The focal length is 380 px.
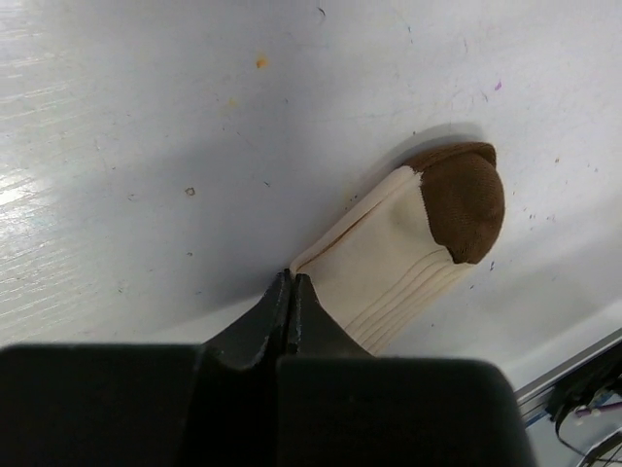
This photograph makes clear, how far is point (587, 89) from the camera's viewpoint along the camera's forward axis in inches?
6.72

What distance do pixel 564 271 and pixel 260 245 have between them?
0.739 feet

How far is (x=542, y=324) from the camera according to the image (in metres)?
0.286

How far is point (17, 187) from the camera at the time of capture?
9.7 centimetres

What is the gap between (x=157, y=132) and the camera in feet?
0.344

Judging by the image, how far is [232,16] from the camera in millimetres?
98

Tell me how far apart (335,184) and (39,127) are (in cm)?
9.0

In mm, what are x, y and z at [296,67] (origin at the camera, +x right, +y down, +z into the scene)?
(-4, -50, 112)

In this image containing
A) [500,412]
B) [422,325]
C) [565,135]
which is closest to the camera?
[500,412]

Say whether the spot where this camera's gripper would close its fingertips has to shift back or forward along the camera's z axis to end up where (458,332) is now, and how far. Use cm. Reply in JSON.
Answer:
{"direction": "forward", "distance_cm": 8.7}

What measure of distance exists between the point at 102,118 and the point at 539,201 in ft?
0.671

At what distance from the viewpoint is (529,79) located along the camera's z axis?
152 mm

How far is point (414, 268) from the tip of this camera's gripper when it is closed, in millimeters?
59

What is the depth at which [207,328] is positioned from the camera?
14.9 cm

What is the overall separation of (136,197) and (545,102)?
0.168m

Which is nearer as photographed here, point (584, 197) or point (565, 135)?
point (565, 135)

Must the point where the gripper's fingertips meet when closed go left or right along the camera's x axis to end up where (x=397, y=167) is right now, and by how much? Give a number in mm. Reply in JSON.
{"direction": "right", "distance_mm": 40}

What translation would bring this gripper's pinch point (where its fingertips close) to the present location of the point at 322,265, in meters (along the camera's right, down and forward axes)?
(0.011, -0.006, 0.003)

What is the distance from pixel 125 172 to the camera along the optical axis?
0.107 m

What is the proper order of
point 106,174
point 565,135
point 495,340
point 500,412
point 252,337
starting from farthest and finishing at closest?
point 495,340
point 565,135
point 106,174
point 252,337
point 500,412

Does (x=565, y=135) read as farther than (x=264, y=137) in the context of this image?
Yes

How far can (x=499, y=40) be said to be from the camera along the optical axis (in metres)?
0.136

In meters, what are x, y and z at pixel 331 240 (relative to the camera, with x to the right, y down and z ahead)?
(0.009, 0.002, 0.148)

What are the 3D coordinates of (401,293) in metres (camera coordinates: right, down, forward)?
(0.043, 0.027, 0.179)

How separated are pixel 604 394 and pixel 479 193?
0.407m

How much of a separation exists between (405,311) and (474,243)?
49 mm

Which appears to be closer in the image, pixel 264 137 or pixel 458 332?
pixel 264 137
